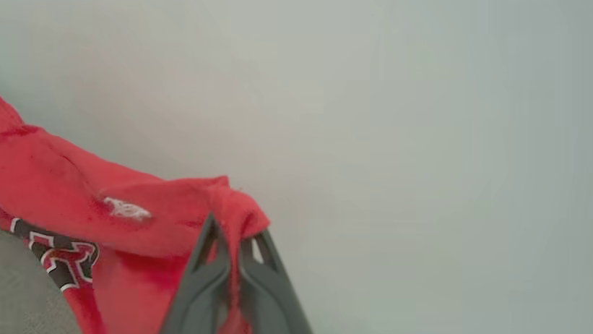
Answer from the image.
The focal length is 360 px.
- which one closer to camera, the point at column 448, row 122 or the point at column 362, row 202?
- It looks like the point at column 448, row 122 is nearer.
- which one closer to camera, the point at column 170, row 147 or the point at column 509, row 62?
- It looks like the point at column 509, row 62 is nearer.
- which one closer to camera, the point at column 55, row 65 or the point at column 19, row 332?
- It looks like the point at column 19, row 332 is nearer.
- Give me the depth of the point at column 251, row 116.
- It's 12.0 in away.
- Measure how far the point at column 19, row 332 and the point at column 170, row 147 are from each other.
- About 8.2 in, straight-line.
